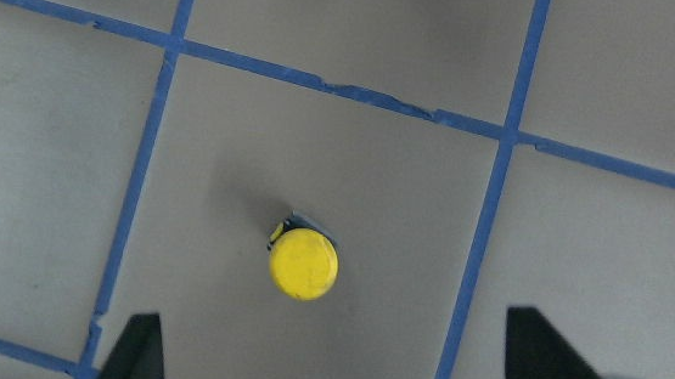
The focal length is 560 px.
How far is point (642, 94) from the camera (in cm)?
37.8
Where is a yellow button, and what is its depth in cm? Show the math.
Position in the image: (303, 259)
Opposite edges: (304, 228), (304, 299)
Span in pixels = 299 - 228 = 71 px
True span ≈ 3.9 cm
Distance from the camera = focal length · true span / span in pixels = 560 · 3.9 / 71 = 30.8 cm
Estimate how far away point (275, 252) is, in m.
0.312
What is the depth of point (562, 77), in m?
0.381
